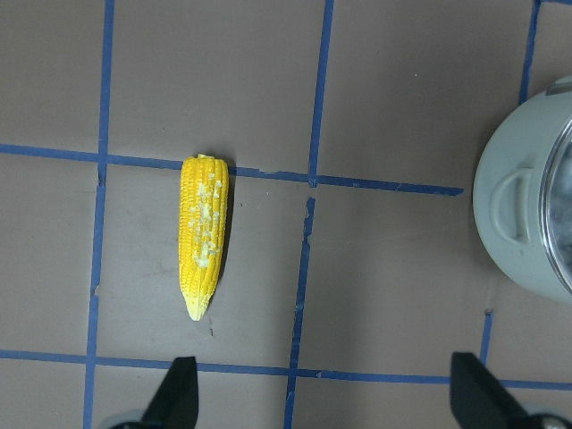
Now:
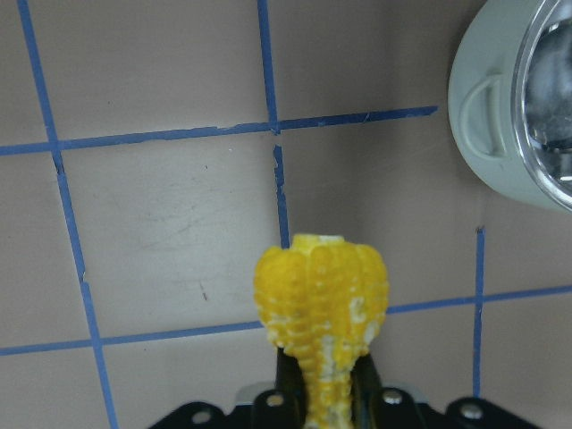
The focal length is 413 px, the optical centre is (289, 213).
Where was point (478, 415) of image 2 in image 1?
on the gripper
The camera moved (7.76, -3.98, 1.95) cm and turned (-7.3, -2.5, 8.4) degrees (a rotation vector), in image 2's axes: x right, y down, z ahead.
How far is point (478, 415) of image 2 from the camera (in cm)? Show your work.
Same point in image 1: it moves with the camera, so can't triangulate
Depth by eye ≈ 10.5 cm
